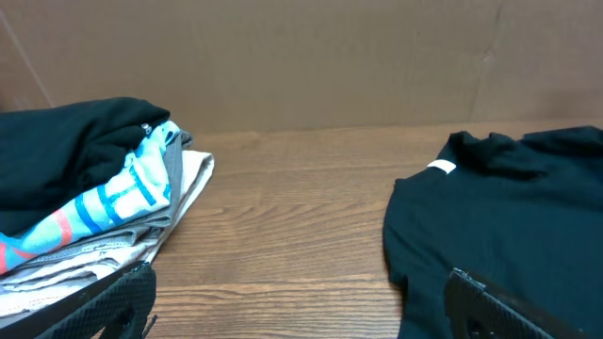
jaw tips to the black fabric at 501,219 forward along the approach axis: 227 mm
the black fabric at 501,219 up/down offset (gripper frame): 138 mm down
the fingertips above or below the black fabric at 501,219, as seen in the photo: below
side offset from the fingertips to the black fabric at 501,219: 235 mm right
